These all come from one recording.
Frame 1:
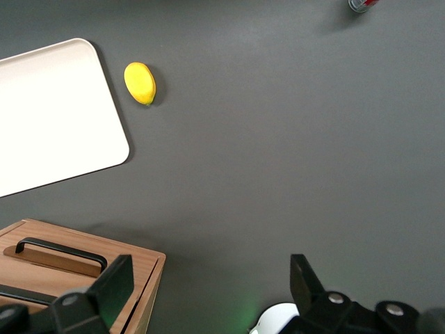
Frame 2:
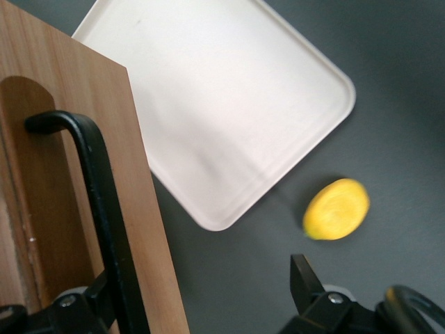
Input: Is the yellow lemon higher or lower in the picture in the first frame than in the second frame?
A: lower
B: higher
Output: B
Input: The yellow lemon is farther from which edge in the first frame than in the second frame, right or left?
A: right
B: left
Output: A
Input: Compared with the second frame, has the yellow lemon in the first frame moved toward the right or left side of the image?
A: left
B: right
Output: A
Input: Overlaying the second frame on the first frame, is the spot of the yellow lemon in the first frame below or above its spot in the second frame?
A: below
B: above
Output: B
